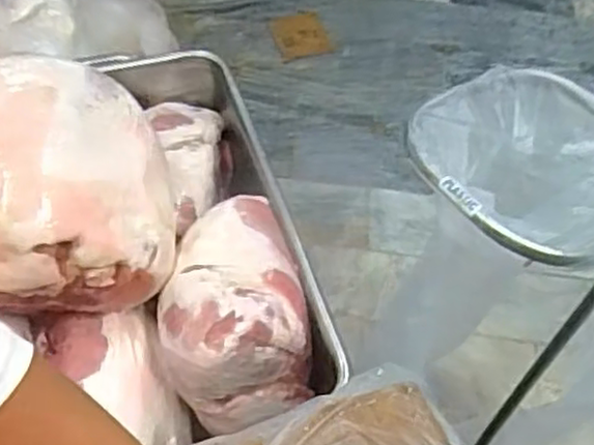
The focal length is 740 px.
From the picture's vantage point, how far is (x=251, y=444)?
2.385 ft

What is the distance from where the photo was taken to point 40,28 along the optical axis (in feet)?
4.609

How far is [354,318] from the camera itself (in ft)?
5.393

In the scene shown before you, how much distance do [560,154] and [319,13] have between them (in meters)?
1.429

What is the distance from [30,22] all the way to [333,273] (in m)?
0.853

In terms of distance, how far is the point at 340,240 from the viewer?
1787 millimetres

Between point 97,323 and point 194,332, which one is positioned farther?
point 97,323

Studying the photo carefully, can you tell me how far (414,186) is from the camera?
1.899 metres

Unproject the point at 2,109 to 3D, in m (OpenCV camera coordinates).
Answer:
(-0.334, -0.127, 0.832)

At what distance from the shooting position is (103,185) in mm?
859

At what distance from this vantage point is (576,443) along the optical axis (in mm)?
943

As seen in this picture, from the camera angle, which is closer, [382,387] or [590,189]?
[382,387]

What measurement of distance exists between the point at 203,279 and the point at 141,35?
3.322ft

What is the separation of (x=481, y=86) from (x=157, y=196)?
43.9cm

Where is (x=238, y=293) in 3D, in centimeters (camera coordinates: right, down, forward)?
(-7.0, 8.6, 87.1)

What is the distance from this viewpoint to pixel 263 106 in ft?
6.762

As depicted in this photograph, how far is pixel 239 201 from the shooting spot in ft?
3.206

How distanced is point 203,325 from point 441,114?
39.0cm

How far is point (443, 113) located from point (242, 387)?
0.421 meters

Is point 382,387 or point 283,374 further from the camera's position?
point 283,374

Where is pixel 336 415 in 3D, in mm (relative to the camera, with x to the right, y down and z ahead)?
(41, 203, 756)
